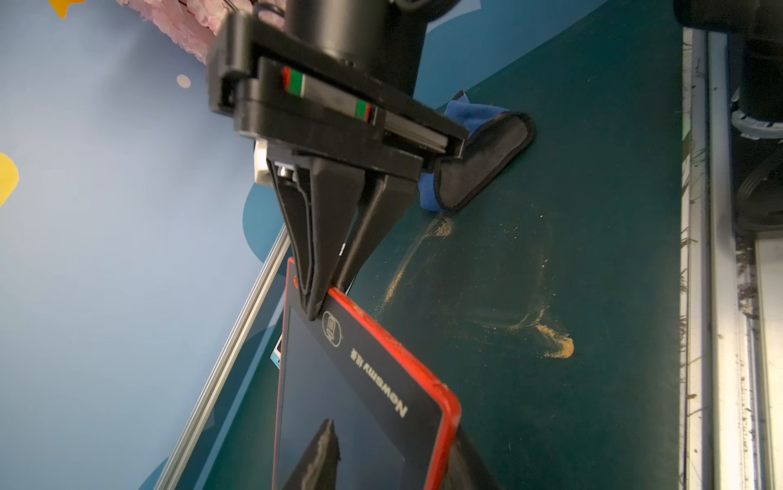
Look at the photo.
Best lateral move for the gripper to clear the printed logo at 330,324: right.
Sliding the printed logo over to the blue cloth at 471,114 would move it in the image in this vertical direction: up.
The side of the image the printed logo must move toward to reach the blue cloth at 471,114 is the right.
